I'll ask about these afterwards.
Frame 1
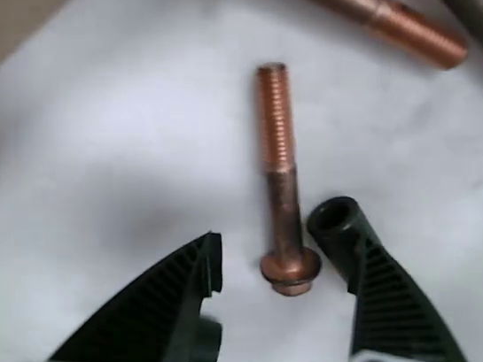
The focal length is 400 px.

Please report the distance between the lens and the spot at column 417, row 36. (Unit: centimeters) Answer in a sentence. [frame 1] From where the picture was taken, the spot at column 417, row 36 is about 10.7 centimetres away.
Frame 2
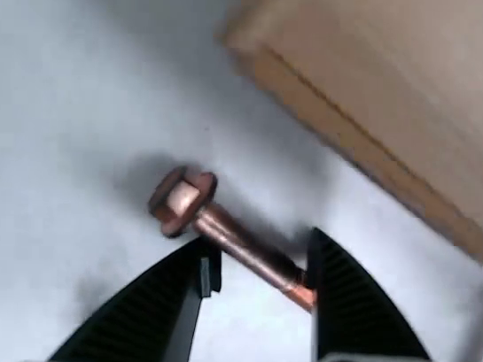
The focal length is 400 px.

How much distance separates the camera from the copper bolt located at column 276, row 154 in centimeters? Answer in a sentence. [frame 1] The copper bolt located at column 276, row 154 has a depth from the camera of 12.0 centimetres.
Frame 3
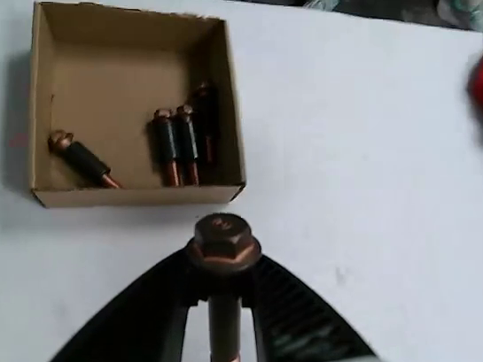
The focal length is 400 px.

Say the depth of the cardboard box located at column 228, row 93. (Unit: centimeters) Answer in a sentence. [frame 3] Looking through the camera, the cardboard box located at column 228, row 93 is about 33.7 centimetres away.
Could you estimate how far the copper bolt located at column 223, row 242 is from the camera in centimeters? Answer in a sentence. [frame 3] The picture puts the copper bolt located at column 223, row 242 at a depth of 11.8 centimetres.
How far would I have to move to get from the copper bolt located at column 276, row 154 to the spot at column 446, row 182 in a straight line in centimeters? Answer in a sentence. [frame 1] The actual distance between the copper bolt located at column 276, row 154 and the spot at column 446, row 182 is close to 6.1 centimetres.
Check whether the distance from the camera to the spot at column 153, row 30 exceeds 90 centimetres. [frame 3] No
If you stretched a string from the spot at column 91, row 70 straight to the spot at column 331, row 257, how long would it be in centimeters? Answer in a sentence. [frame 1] As the crow flies, the spot at column 91, row 70 to the spot at column 331, row 257 is 9.6 centimetres.
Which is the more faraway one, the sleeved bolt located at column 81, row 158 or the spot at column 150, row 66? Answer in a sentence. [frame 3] Between the sleeved bolt located at column 81, row 158 and the spot at column 150, row 66, the more distant from the lens is the spot at column 150, row 66.
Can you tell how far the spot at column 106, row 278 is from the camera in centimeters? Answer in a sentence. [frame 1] Judging by eye, the spot at column 106, row 278 is 15.0 centimetres from the camera.
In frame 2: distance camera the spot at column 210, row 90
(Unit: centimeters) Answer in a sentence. The distance between the camera and the spot at column 210, row 90 comes out to 9.1 centimetres.
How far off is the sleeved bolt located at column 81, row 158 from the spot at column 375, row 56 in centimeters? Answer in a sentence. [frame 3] Measured point to point, the spot at column 375, row 56 and the sleeved bolt located at column 81, row 158 are 32.3 centimetres apart.
